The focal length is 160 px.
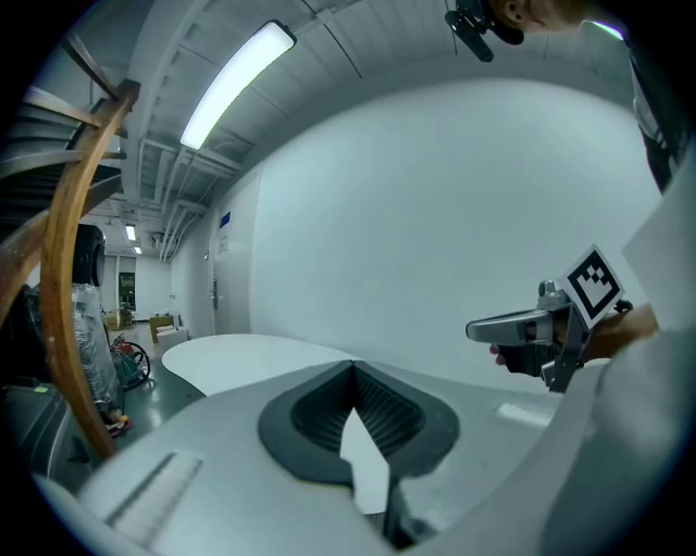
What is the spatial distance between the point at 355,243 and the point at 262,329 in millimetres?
830

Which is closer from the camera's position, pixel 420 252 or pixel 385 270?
pixel 420 252

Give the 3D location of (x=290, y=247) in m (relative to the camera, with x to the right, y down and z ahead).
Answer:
(-0.333, -0.180, 0.871)

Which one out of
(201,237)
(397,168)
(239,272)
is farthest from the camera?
(201,237)

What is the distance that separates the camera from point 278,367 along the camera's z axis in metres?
0.532

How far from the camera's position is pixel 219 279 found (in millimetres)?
1387

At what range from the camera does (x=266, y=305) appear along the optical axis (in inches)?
38.05

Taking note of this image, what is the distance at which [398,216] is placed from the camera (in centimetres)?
60.5

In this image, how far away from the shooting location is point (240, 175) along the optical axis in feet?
4.158

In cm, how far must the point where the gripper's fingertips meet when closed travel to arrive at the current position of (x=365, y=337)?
58.5

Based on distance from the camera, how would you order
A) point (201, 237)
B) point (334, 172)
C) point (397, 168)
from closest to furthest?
point (397, 168)
point (334, 172)
point (201, 237)

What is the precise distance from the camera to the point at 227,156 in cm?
127.7

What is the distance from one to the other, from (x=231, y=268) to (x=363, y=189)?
1.266 metres

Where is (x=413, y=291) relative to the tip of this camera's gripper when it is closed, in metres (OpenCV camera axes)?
(0.221, -0.009, 0.469)

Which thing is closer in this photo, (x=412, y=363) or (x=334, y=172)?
(x=412, y=363)

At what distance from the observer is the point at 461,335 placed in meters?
0.495

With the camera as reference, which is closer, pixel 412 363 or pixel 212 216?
pixel 412 363

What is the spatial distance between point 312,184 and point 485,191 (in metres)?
0.806

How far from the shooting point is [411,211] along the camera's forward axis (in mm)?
581

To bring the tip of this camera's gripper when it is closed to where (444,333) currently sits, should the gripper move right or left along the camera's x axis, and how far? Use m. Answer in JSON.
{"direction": "right", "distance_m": 0.322}

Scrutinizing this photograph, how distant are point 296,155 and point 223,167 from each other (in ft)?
3.373

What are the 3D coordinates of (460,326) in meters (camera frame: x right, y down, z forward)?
(0.379, 0.163, 0.498)

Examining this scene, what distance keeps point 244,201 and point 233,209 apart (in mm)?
229

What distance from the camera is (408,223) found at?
58.8cm

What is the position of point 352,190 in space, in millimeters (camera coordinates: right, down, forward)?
(8, -408, 698)

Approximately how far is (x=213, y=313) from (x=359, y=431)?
192.0cm

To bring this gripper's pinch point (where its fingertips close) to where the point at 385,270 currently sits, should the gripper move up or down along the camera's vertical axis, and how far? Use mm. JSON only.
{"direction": "up", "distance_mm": 87}
